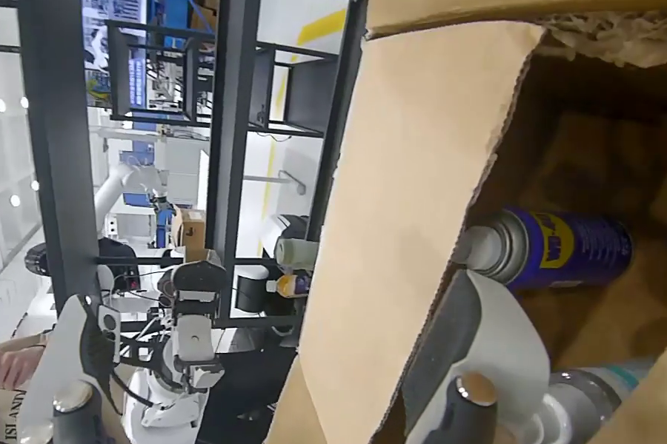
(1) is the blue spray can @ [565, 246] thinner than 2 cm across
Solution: No
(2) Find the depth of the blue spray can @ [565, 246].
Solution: ~18.7 cm
